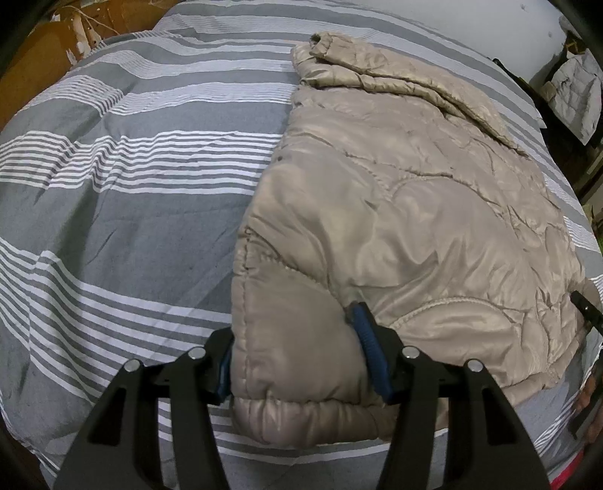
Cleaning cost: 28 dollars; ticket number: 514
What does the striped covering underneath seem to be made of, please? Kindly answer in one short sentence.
It seems to be made of woven fabric.

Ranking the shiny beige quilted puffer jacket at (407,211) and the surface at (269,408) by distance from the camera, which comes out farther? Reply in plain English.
Of the shiny beige quilted puffer jacket at (407,211) and the surface at (269,408), the more distant from the viewpoint is the shiny beige quilted puffer jacket at (407,211).

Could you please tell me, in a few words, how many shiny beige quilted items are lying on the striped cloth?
Just one

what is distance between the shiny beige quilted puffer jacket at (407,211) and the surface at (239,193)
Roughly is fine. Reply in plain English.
Measured point to point, the shiny beige quilted puffer jacket at (407,211) and the surface at (239,193) are 12 cm apart.

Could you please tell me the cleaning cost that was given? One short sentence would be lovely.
The cleaning cost is 28 dollars.

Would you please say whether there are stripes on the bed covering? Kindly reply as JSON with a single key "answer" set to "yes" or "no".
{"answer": "yes"}

